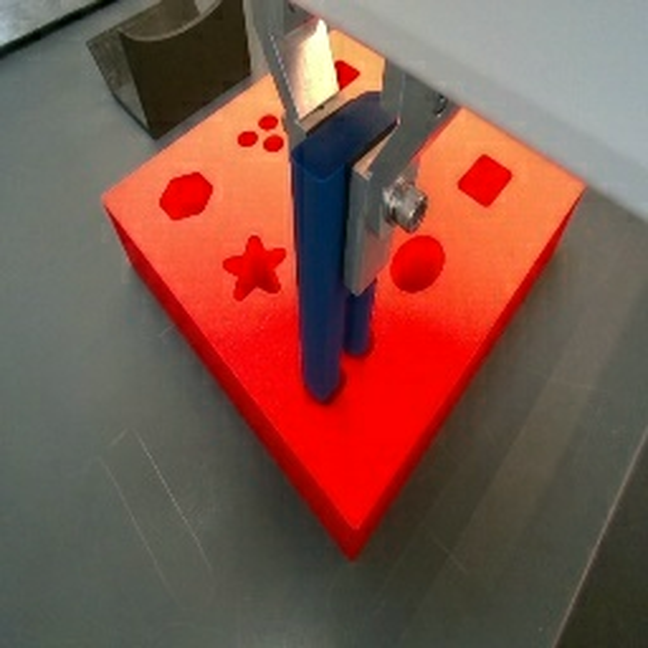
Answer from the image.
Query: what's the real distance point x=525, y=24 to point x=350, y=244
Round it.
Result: 7 centimetres
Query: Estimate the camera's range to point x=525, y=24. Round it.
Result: 6 centimetres
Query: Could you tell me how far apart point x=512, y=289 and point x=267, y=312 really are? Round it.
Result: 14 centimetres
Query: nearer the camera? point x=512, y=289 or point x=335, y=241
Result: point x=335, y=241
